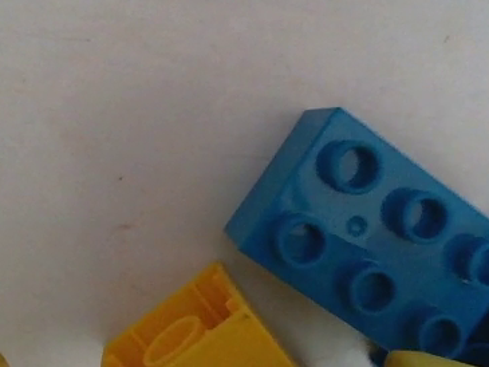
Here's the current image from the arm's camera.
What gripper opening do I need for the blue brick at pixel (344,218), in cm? 3.1
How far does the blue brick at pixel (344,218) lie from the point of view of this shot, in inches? 3.8
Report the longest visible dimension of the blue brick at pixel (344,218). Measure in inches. 2.0
